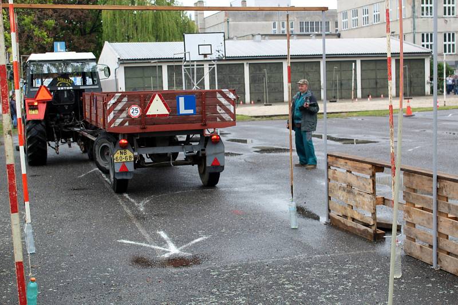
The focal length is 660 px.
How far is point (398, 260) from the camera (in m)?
6.230
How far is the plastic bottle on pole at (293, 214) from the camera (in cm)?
857.8
